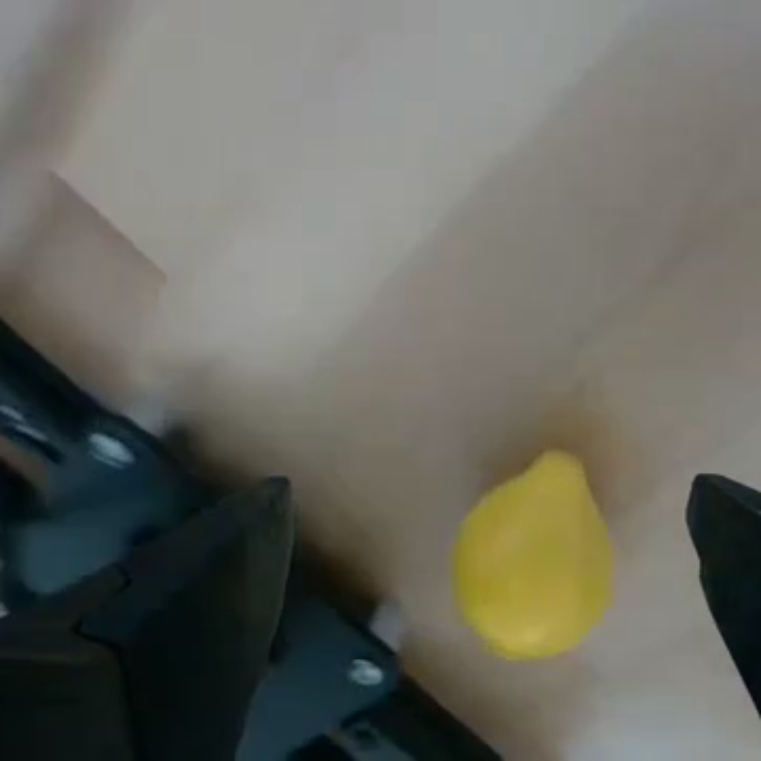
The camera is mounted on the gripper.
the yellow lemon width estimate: 4 cm.
